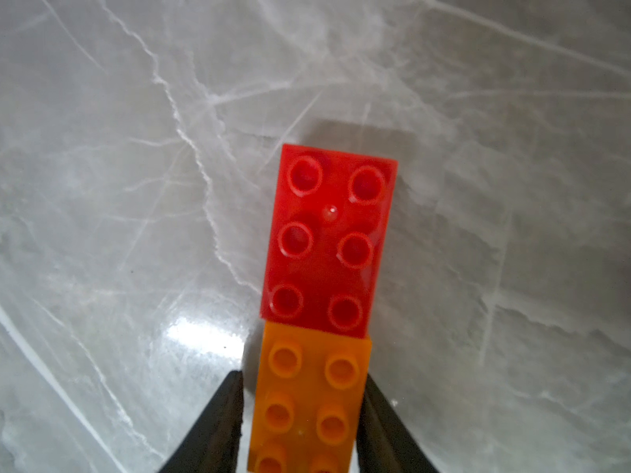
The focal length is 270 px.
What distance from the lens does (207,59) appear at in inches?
3.49

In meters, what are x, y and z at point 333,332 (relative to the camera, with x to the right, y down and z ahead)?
(0.005, 0.026, 0.077)

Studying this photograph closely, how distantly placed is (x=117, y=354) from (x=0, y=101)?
0.100 metres

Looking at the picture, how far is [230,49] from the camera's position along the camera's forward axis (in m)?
0.088

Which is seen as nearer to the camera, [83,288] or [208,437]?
[208,437]

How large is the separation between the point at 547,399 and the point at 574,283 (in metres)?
0.039

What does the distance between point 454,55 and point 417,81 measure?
1.3cm

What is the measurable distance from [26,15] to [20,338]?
0.115 m

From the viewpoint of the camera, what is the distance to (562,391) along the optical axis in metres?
0.099

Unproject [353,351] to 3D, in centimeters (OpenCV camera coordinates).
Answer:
(1.1, 3.1, 7.8)

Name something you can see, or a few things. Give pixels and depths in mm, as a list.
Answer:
- orange brick (310, 410): 79 mm
- red brick (331, 241): 73 mm

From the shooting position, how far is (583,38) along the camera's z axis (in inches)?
3.43

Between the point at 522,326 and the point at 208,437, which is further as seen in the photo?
the point at 522,326

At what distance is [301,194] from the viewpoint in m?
0.070

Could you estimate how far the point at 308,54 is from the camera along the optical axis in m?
0.088

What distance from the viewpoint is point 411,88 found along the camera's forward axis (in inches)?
3.51

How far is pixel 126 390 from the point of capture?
0.102 metres
